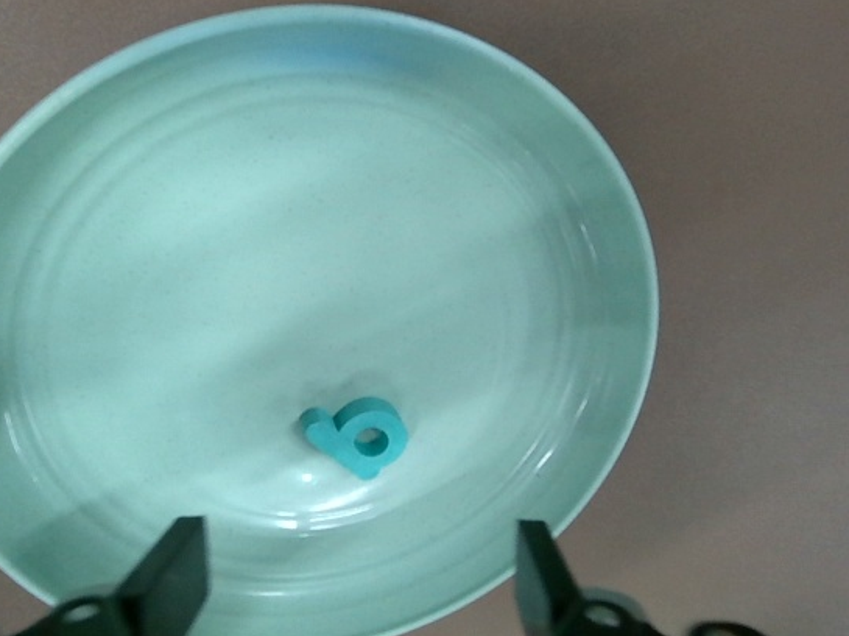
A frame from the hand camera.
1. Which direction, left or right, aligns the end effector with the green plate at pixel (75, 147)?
Looks like left.
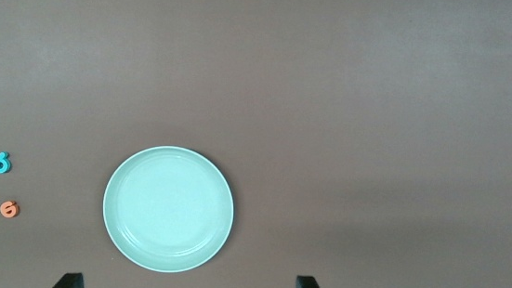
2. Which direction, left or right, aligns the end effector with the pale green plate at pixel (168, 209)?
Looks like left.
